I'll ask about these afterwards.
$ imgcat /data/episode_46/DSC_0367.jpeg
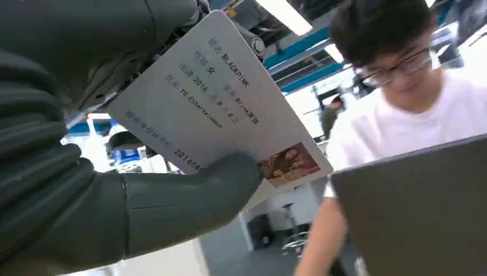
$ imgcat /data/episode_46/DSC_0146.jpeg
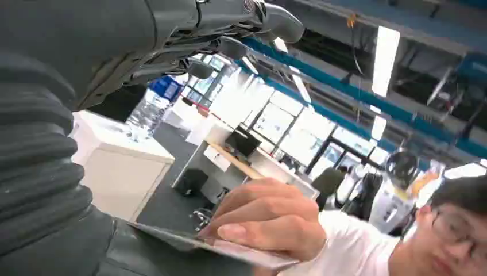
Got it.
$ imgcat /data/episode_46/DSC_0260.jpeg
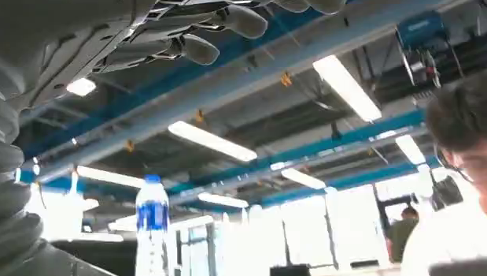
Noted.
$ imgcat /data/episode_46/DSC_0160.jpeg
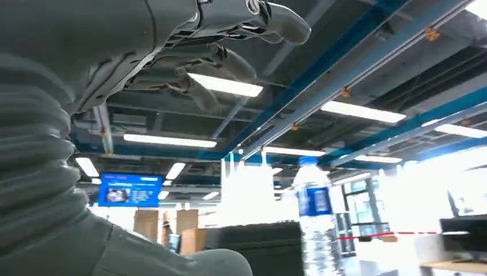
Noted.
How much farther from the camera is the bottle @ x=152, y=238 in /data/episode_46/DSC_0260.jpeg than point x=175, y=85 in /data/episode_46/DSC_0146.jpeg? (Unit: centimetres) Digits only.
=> 9.3
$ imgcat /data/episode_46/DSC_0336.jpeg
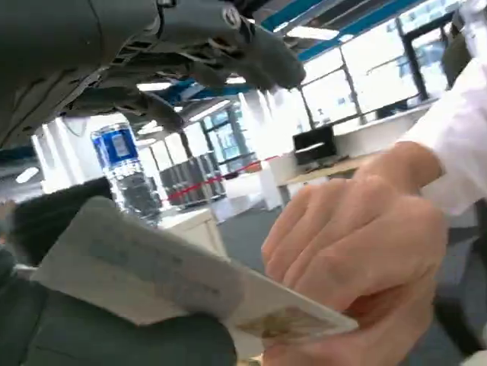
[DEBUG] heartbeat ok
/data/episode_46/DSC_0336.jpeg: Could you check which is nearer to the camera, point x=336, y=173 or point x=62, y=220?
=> point x=62, y=220
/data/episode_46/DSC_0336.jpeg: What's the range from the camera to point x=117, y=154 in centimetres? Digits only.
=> 49.9
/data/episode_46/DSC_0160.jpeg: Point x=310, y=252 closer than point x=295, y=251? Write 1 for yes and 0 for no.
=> 1
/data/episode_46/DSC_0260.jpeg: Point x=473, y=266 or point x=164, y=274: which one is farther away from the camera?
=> point x=164, y=274
